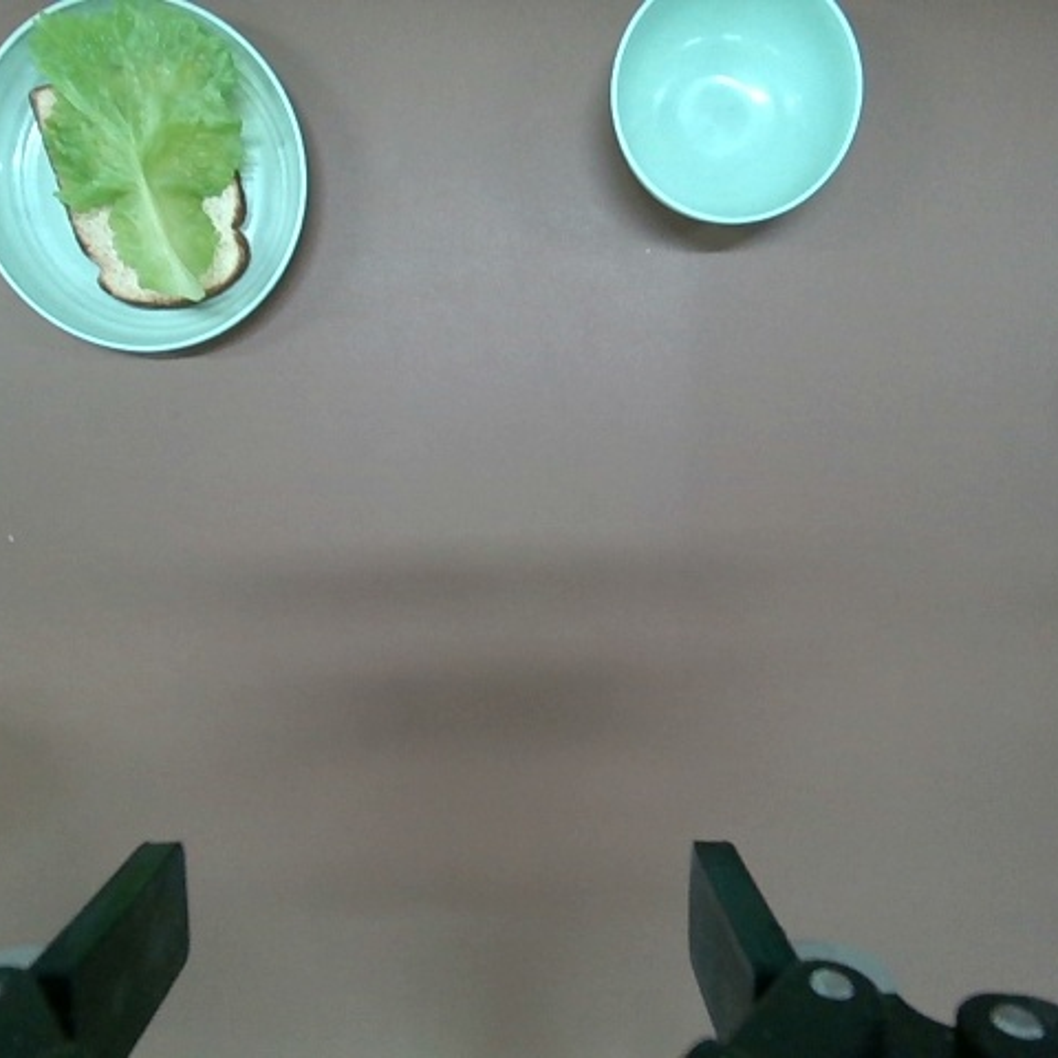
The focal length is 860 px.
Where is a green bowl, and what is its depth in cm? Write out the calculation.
Position in the image: (735, 93)
Opposite edges: (613, 112), (860, 112)
Size in pixels = 860 - 613 = 247 px
Actual size ≈ 13.1 cm
Distance from the camera = focal length * actual size / size in pixels = 860 * 13.1 / 247 = 45.6 cm
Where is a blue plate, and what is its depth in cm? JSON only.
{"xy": [18, 219], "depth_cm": 51.1}
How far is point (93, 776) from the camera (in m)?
0.58
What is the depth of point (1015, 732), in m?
0.56
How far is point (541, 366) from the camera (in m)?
0.53
